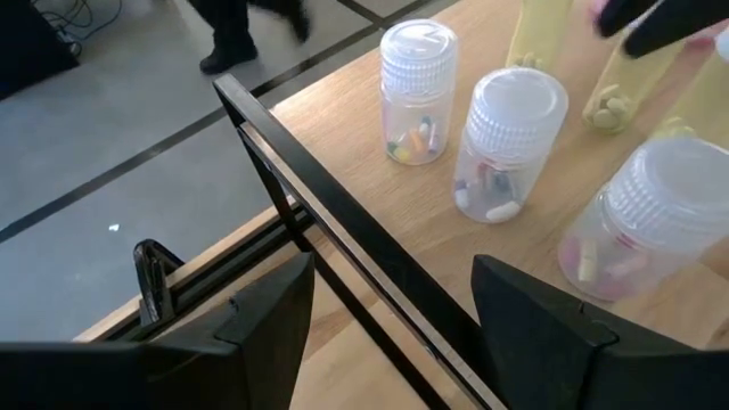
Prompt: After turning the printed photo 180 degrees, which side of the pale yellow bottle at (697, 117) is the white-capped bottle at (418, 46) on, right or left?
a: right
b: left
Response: a

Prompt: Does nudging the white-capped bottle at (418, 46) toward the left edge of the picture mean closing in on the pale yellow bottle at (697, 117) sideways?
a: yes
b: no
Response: b

